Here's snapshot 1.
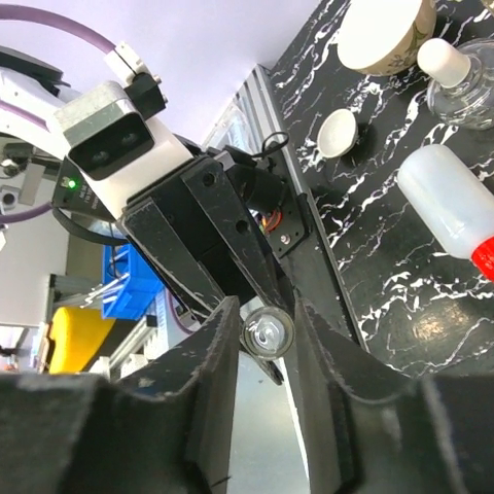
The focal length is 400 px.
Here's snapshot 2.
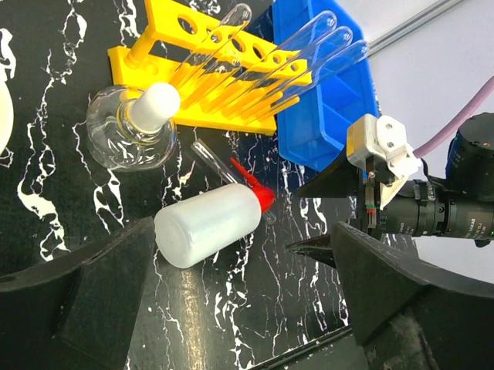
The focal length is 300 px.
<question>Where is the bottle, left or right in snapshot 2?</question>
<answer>Left</answer>
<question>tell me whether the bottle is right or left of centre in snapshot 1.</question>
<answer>Right</answer>
